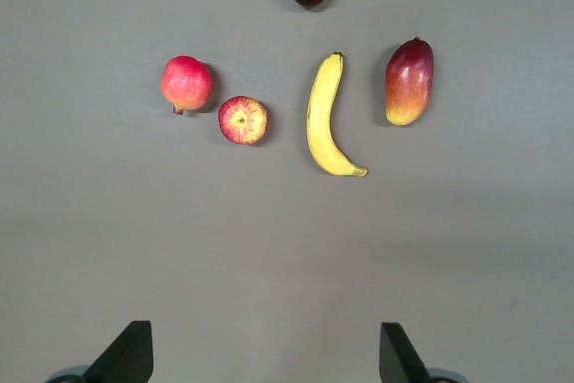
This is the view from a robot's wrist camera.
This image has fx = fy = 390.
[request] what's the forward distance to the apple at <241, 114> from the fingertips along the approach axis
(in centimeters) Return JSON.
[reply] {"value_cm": 41.9}
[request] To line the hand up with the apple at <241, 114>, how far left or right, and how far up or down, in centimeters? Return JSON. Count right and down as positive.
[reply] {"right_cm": -6.2, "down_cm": -14.6}
